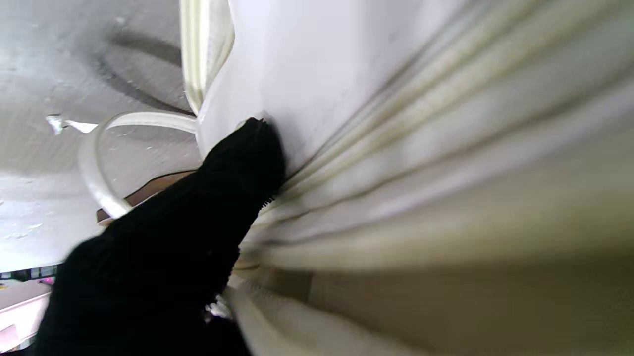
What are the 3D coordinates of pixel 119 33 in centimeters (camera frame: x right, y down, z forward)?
(-7.7, -6.3, 10.7)

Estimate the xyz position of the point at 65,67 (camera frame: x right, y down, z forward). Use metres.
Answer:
(-0.108, -0.054, 0.118)

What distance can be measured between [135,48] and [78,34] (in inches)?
0.77

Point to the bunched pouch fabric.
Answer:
(396, 148)

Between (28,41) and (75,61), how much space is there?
0.02m

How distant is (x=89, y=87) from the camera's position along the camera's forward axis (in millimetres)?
134

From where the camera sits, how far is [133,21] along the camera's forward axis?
0.341 feet

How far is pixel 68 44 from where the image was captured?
0.11 metres

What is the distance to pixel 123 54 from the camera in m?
0.12

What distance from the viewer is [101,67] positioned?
0.12 metres

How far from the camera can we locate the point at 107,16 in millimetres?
100

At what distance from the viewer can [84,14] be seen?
9.7cm

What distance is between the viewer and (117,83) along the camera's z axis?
0.447 ft
